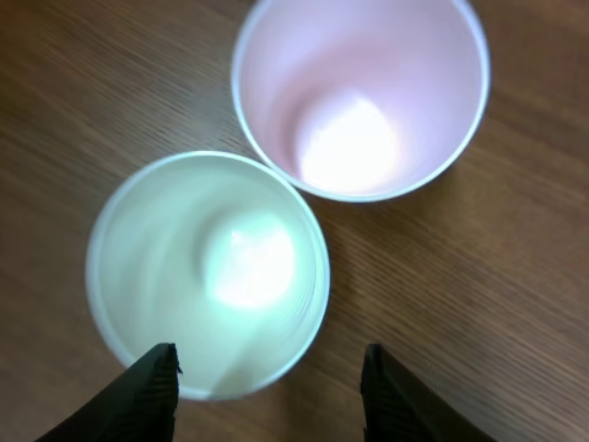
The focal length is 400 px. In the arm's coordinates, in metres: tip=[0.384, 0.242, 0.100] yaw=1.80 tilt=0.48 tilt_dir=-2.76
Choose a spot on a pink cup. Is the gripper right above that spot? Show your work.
Pink cup: pixel (360, 75)
Where the gripper would land: (286, 294)
Error right in the image ≈ 0.034 m
Error up in the image ≈ 0.108 m
Image right, in the arm's axes = (cos(yaw), sin(yaw)) = (cos(1.80), sin(1.80)) = (-0.227, 0.974)
Image up, in the arm's axes = (-sin(yaw), cos(yaw)) = (-0.974, -0.227)
Move = error right × image right + error up × image up = 0.034 × (-0.227, 0.974) + 0.108 × (-0.974, -0.227) = (-0.113, 0.009) m
New position = tip + move = (0.384, 0.242) + (-0.113, 0.009) = (0.271, 0.251) m
Distance to move = √((-0.113)² + 0.009²) = 0.113 m
Lined up (within 0.02 m)? 0.113 ≥ 0.02, so no
